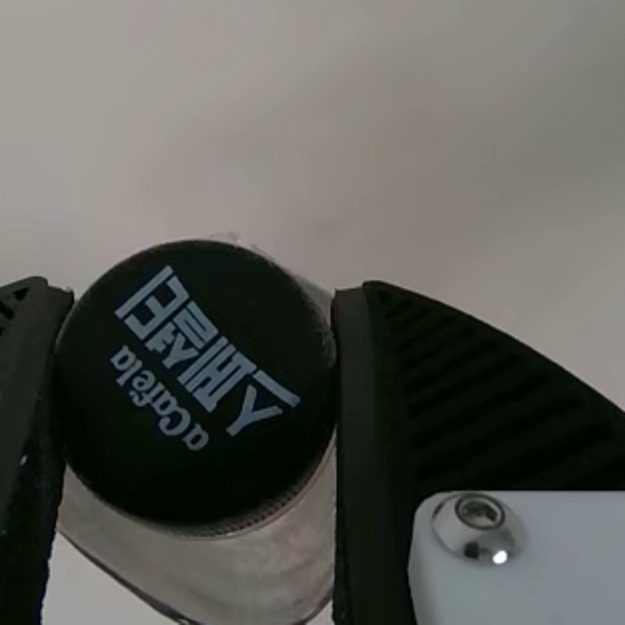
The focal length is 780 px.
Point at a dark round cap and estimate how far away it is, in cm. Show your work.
Location: (199, 347)
Opposite edges: (195, 241), (195, 525)
Span in the image = 525 - 241 = 284 px
Actual span: about 3.9 cm
Depth = focal length * actual span / span in the image = 780 * 3.9 / 284 = 10.7 cm
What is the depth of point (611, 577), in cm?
6.4
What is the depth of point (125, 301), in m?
0.112
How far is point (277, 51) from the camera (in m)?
0.357
